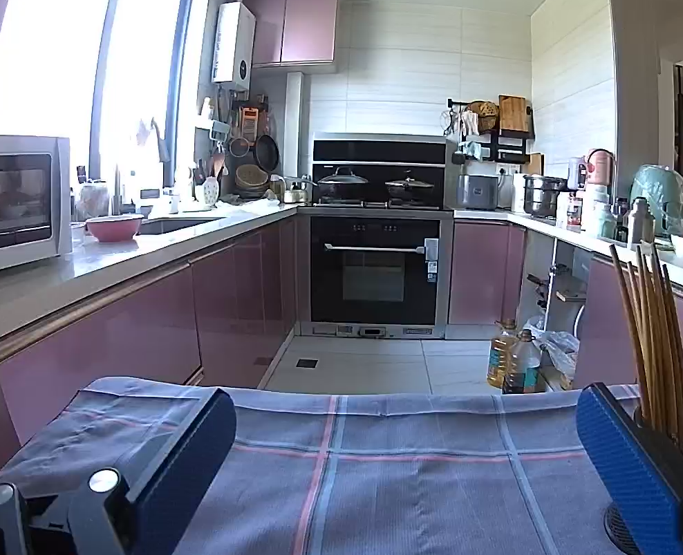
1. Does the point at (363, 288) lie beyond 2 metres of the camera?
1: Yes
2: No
1
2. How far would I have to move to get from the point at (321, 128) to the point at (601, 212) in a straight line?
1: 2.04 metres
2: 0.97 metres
1
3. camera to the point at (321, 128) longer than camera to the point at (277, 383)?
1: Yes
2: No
1
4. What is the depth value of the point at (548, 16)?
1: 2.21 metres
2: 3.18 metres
1
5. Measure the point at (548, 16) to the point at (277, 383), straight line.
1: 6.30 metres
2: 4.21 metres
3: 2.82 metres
3
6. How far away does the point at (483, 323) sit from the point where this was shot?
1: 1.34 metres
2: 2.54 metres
2
